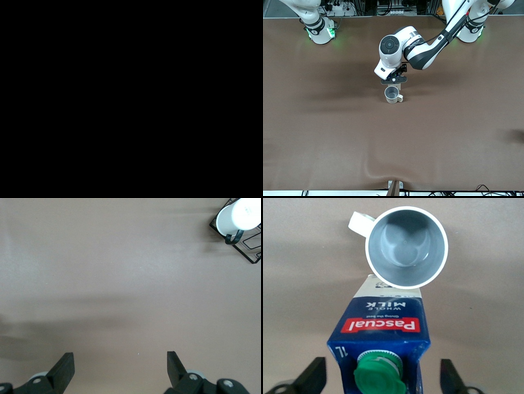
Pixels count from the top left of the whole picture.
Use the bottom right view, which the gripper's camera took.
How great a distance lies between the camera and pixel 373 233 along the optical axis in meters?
0.21

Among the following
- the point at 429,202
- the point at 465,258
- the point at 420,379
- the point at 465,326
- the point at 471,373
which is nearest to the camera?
the point at 420,379

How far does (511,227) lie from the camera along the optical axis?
0.27 metres

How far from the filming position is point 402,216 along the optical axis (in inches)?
10.45

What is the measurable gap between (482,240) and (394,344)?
227 mm

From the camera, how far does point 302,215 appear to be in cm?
28.2

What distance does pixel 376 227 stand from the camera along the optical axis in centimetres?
20.9

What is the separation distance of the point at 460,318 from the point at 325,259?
23.0 centimetres

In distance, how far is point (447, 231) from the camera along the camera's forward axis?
27.8cm

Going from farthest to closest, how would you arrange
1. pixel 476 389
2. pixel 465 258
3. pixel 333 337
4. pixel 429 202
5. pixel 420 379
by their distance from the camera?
pixel 465 258 → pixel 429 202 → pixel 420 379 → pixel 333 337 → pixel 476 389

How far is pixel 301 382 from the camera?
0.384 feet

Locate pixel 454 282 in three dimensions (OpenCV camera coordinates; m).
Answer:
(0.093, -0.020, 0.302)

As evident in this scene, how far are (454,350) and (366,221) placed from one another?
255mm

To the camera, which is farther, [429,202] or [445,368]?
[429,202]

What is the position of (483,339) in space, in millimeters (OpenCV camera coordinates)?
(151, 73, 332)

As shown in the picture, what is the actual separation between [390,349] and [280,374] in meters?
0.35

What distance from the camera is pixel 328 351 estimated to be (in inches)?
14.08

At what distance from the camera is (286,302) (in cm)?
33.0

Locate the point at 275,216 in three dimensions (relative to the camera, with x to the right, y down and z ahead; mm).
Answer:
(-168, -114, 285)

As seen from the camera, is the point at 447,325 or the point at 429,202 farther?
the point at 447,325

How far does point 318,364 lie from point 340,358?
0.02 m

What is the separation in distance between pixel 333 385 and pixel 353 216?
1.030 ft

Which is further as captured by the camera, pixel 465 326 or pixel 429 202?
pixel 465 326
